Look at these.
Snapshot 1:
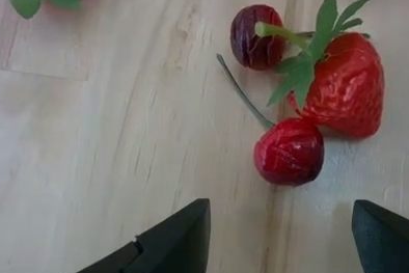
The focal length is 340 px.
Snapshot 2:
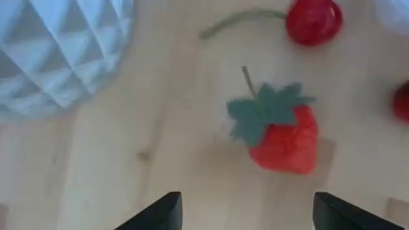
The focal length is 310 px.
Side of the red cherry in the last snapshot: right.
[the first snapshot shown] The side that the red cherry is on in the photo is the right.
